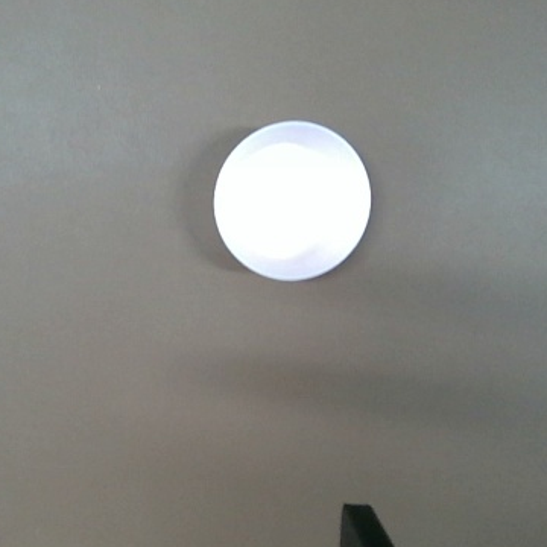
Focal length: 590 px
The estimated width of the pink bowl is 12.3 centimeters.
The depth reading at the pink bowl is 47.5 centimeters.
